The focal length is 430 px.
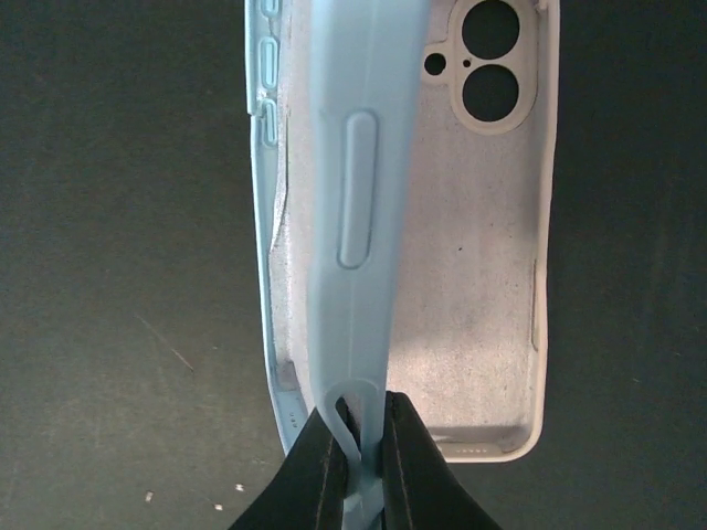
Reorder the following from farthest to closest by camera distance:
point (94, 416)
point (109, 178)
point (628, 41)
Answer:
point (94, 416) > point (109, 178) > point (628, 41)

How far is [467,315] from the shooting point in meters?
0.143

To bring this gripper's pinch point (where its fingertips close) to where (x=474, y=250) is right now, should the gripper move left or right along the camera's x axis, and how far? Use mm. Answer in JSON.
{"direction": "right", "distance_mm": 37}

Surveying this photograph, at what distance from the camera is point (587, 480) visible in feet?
0.499

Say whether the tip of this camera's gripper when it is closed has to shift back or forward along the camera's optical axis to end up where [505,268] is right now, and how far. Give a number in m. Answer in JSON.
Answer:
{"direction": "forward", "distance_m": 0.043}

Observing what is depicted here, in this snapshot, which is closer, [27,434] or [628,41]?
[628,41]

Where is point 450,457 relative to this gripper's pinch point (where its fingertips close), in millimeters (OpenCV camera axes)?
(33, 35, 59)

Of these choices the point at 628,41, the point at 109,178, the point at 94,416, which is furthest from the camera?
the point at 94,416

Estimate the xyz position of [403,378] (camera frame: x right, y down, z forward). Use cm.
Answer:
(1.9, 3.9, 15.0)

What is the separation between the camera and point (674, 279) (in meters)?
0.134

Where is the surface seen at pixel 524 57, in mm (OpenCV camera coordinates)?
(51, -61, 125)

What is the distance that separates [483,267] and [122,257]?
0.127 meters

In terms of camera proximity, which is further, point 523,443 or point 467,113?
point 523,443

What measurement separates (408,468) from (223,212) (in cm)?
11.1

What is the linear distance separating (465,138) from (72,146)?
5.25 inches

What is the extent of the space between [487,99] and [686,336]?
9.9cm

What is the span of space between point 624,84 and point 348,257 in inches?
4.63

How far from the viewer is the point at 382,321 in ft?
0.198

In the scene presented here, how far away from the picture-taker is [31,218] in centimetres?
15.7

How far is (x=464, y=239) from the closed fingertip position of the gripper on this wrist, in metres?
0.069

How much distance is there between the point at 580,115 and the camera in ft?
0.418

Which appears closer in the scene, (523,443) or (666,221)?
(666,221)

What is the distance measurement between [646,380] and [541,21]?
0.118m

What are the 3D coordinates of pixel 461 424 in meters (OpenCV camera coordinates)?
(0.039, 0.055, 0.151)

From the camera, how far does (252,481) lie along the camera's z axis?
17.0 centimetres

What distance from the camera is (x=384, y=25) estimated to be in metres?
0.047

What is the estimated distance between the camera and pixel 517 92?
0.420ft
